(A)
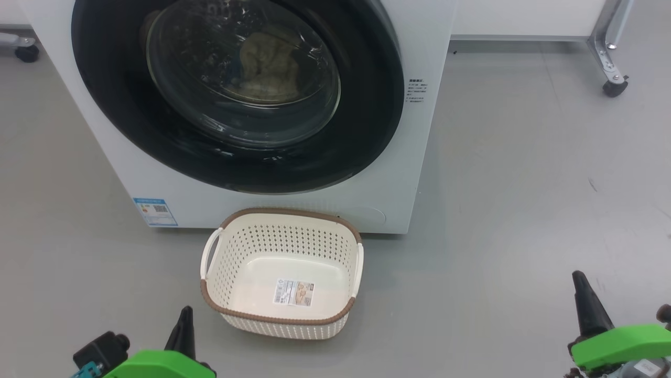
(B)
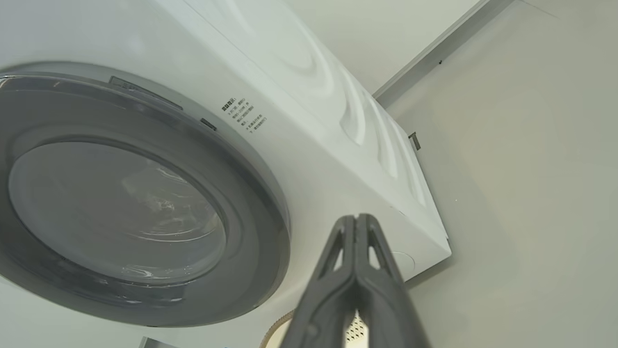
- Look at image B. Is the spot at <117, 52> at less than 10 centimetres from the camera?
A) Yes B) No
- B) No
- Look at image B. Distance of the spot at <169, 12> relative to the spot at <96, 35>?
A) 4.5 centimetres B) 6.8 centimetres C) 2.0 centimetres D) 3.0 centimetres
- B) 6.8 centimetres
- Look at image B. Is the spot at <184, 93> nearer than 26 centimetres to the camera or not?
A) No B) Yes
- A) No
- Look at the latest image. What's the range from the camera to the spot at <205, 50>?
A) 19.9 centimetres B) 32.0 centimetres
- B) 32.0 centimetres
